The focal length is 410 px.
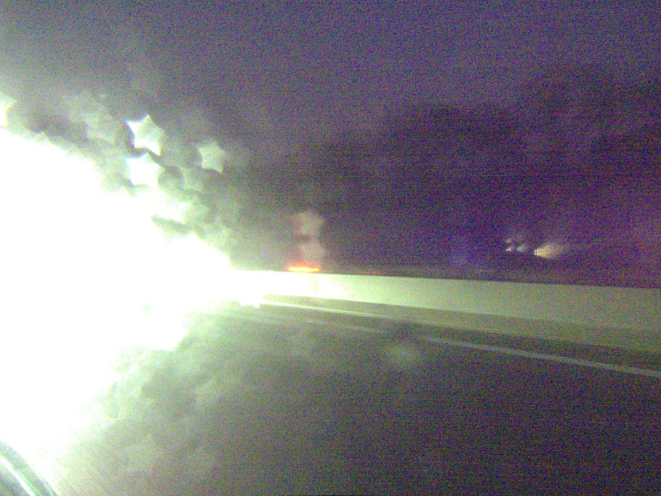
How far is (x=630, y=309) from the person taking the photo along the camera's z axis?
6.08m

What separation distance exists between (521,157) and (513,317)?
39.7 metres

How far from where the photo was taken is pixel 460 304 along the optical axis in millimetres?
7906

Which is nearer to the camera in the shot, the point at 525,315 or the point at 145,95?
the point at 145,95

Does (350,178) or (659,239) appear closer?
(659,239)

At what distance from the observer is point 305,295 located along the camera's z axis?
1086 centimetres

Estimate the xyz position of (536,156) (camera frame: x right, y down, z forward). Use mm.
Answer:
(20162, -8768, 40113)

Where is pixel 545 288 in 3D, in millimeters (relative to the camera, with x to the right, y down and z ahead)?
(3634, 664, 6916)

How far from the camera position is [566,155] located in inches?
1306

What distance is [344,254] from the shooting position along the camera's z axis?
47940 mm

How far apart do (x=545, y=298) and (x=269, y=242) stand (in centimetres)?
5317

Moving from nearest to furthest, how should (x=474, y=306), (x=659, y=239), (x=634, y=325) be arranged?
1. (x=634, y=325)
2. (x=474, y=306)
3. (x=659, y=239)

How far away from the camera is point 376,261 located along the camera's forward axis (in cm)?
4262

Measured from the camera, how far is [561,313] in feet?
22.0

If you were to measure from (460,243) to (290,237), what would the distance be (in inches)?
1085

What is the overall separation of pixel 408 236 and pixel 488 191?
42.4ft

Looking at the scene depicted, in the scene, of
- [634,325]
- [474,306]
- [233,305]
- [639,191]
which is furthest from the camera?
[639,191]

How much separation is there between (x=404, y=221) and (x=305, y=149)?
46.0 m

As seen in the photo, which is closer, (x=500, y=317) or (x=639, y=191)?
(x=500, y=317)

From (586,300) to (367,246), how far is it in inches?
1479

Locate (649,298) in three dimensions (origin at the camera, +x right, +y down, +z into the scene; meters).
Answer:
(4.66, 0.71, 5.96)

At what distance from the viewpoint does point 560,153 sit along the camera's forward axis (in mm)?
34238

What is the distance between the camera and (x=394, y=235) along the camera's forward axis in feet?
157
